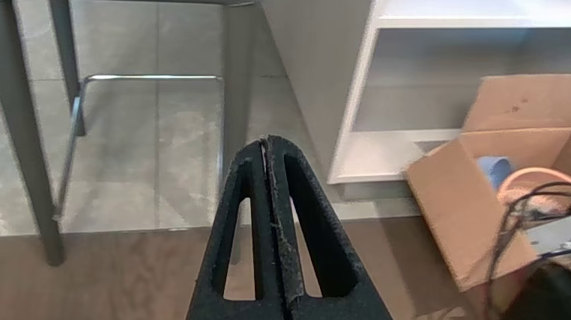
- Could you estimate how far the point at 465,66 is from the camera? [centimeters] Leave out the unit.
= 136.1
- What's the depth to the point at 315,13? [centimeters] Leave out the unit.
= 111.7
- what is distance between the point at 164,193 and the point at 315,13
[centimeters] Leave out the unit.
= 54.1
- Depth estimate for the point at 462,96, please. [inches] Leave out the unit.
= 52.8
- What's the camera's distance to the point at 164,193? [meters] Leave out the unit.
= 1.116
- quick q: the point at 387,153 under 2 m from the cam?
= yes
